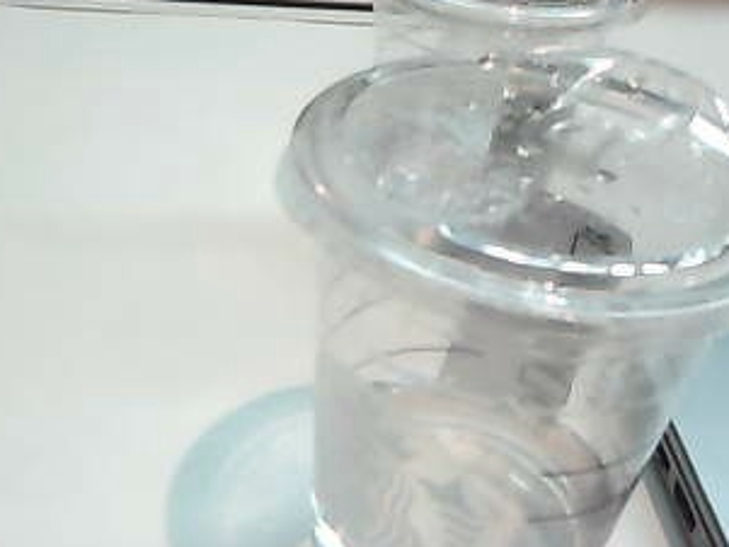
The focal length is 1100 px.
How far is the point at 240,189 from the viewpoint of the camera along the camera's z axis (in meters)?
0.430

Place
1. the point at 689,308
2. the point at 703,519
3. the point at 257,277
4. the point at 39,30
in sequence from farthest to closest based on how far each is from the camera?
1. the point at 39,30
2. the point at 257,277
3. the point at 703,519
4. the point at 689,308

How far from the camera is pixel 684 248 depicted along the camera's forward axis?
192mm

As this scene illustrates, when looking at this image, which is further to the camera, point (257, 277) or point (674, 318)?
point (257, 277)

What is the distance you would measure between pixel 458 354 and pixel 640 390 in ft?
0.116

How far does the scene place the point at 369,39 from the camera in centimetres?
56.4

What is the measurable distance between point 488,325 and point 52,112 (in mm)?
326

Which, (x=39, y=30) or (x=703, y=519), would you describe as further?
(x=39, y=30)

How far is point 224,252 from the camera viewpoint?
1.293 feet

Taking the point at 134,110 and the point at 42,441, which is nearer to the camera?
the point at 42,441

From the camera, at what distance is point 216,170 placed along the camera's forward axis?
1.444 ft

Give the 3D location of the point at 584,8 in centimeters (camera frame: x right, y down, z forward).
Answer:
(6.7, -8.1, 33.6)

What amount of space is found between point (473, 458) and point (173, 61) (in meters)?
0.355

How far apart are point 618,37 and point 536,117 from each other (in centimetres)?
40.5

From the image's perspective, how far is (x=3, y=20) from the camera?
1.750ft

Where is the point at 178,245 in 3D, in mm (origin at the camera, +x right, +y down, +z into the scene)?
(-67, -10, 393)

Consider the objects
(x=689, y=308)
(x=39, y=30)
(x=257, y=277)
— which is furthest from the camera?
(x=39, y=30)

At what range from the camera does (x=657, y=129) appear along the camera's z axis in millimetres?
227

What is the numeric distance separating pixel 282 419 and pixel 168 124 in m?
0.185

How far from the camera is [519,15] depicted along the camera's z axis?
33.0cm

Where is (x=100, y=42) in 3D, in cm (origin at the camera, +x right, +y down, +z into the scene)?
(-12.9, -11.3, 52.5)

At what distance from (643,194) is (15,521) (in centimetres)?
18.0

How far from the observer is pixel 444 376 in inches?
7.92
